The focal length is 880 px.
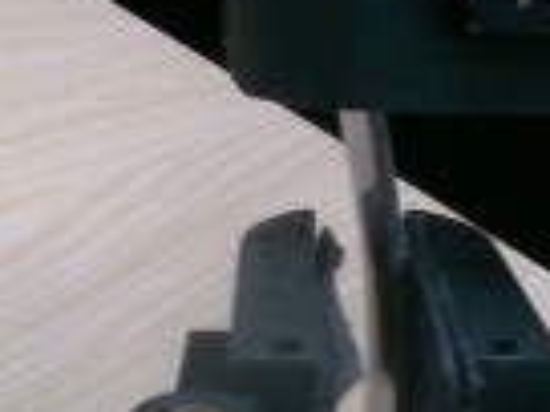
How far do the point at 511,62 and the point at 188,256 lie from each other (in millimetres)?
300

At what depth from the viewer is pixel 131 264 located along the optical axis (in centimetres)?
34.3

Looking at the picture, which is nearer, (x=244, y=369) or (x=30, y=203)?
(x=244, y=369)

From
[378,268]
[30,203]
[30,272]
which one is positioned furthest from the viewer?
[30,203]

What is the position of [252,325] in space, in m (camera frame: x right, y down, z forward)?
(-0.003, 0.014, 0.099)

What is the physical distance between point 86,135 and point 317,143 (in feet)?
0.437

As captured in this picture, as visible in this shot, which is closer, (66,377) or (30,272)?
(66,377)

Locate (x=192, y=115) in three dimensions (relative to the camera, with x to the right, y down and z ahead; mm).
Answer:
(-44, -48, 467)

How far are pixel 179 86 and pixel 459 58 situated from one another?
43.4 cm

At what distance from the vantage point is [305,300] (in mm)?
104

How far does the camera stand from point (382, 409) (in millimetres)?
113

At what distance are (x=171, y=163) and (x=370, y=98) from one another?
1.172 feet

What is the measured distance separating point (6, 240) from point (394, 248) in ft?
0.813

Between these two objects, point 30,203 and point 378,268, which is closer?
point 378,268

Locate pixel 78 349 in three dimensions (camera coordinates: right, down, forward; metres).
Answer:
(-0.066, 0.048, 0.294)

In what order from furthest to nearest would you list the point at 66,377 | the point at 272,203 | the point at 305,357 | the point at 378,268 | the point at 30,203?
the point at 272,203 → the point at 30,203 → the point at 66,377 → the point at 378,268 → the point at 305,357

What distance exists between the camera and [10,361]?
27.9 cm

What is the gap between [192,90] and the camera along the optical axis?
0.492 meters

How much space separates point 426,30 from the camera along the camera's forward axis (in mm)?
64

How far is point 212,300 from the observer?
340 mm

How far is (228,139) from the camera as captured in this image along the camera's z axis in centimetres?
45.7

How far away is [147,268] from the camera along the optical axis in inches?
13.51
